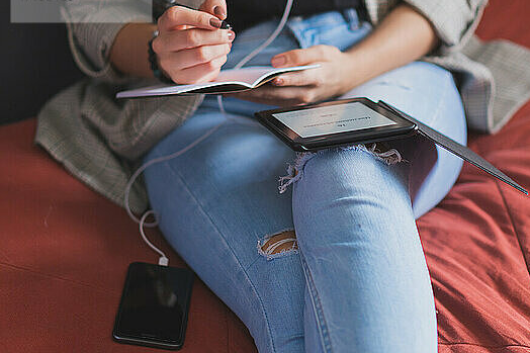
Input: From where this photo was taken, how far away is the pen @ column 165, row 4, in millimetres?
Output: roughly 845 mm
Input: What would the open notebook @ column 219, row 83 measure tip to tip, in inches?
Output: roughly 7.0 in
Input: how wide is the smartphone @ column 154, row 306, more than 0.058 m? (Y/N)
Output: Y
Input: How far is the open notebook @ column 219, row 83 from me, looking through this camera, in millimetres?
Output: roughly 750 mm
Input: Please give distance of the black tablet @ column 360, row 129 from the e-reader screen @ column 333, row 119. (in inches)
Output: roughly 1.3 in
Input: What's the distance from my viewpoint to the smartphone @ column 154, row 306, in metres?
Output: roughly 0.810 m
